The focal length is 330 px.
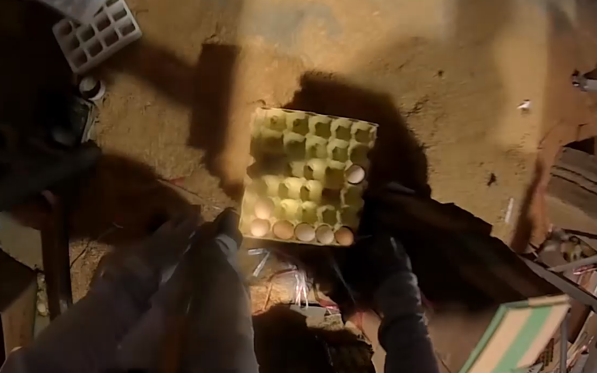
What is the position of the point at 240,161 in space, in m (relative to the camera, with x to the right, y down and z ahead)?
(-0.178, -0.077, 1.002)

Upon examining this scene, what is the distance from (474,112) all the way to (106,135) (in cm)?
129.6

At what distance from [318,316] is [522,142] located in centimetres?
107.1

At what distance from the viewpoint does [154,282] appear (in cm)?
37.6

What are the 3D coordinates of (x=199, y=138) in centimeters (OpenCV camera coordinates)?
(-30.2, -14.8, 97.9)

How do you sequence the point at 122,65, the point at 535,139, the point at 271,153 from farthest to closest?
the point at 535,139, the point at 122,65, the point at 271,153

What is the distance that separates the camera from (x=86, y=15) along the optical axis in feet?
2.380

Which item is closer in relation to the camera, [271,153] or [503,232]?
[271,153]

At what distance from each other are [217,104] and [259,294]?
65.4 centimetres

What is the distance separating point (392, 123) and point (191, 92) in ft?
2.138

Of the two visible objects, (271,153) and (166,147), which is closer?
(271,153)

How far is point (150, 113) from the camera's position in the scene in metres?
0.937

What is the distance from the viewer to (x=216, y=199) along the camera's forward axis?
1027 millimetres

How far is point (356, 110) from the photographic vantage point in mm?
1033

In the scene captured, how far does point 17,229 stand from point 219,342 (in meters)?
0.978

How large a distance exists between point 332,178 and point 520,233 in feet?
3.733

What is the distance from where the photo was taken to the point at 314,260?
3.508 ft

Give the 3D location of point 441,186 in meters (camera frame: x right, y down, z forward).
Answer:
(0.516, 0.005, 1.115)

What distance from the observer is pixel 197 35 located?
903mm

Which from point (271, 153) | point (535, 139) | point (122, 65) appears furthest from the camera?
point (535, 139)

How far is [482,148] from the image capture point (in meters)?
1.127

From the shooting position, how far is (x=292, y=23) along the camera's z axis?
942mm
